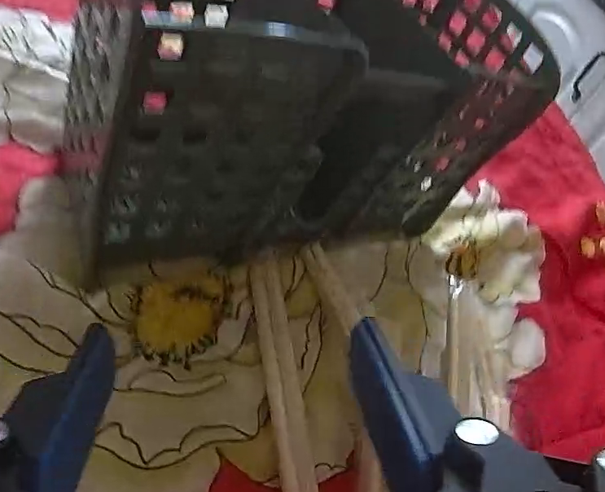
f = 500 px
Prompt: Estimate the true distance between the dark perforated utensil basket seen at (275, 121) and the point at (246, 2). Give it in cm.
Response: 5.7 cm

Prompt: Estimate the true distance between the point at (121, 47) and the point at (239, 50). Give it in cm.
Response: 2.7 cm

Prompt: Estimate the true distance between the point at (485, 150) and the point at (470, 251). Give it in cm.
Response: 6.6 cm

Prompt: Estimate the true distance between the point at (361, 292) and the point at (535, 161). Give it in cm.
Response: 24.8 cm

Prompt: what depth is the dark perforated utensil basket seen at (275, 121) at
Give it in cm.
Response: 13.5 cm

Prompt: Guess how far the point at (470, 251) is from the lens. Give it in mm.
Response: 256 mm

